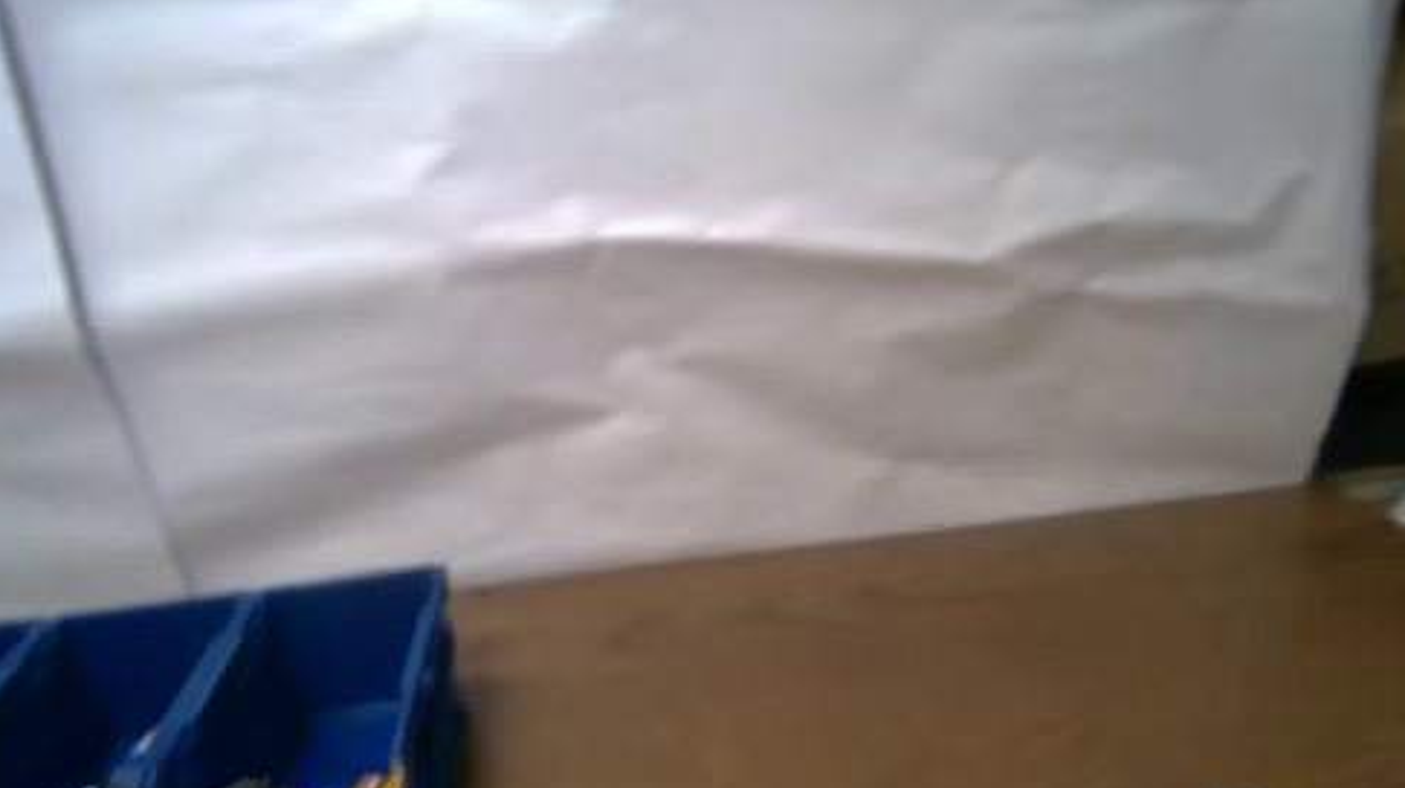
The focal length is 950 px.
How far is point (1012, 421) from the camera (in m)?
0.655
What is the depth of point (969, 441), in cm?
65.8
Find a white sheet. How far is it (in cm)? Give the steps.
Position in the image: (606, 270)
Edge pixels: (88, 279), (1362, 279)
Apparent span = 1362 − 88 = 1274 px
Real span ≈ 79.5 cm
Depth = focal length × real span ÷ apparent span = 950 × 79.5 ÷ 1274 = 59.3 cm
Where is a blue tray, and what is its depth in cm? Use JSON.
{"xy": [285, 685], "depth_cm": 49.4}
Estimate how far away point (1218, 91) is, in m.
0.586
